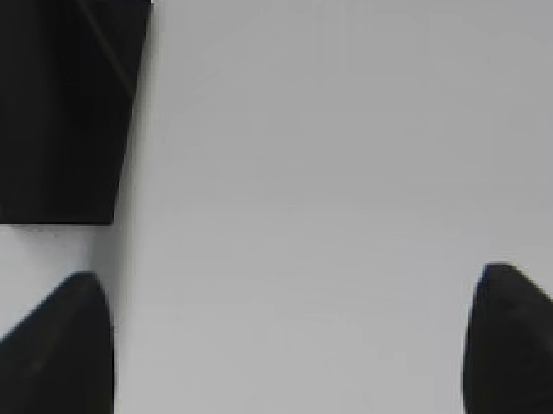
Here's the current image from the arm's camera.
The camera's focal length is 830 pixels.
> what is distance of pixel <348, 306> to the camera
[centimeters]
36.3 centimeters.
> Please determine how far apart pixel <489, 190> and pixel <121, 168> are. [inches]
7.0 inches.
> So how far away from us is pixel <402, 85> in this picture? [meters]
0.437 meters.
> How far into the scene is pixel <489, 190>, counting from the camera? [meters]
0.398 meters.
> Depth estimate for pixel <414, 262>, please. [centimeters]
37.6 centimeters.
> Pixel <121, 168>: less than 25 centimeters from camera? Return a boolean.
False
